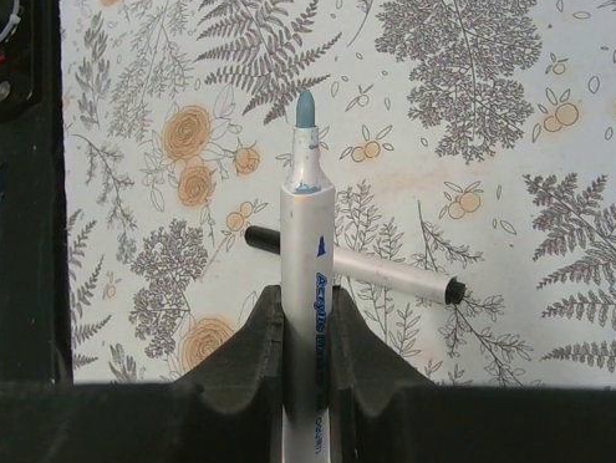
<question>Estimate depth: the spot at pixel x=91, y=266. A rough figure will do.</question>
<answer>about 34 cm</answer>
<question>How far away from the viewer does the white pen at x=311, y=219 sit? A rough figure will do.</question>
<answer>about 11 cm</answer>
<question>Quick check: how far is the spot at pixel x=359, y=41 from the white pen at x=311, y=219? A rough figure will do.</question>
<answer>about 21 cm</answer>
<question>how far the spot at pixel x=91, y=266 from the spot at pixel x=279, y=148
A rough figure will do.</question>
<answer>about 16 cm</answer>
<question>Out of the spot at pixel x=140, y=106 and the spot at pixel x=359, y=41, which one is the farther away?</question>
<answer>the spot at pixel x=140, y=106</answer>
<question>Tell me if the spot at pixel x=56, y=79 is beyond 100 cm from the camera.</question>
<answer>no</answer>
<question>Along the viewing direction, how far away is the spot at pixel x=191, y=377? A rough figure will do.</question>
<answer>about 8 cm</answer>
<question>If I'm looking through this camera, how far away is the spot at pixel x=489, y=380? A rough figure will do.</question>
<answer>about 21 cm</answer>
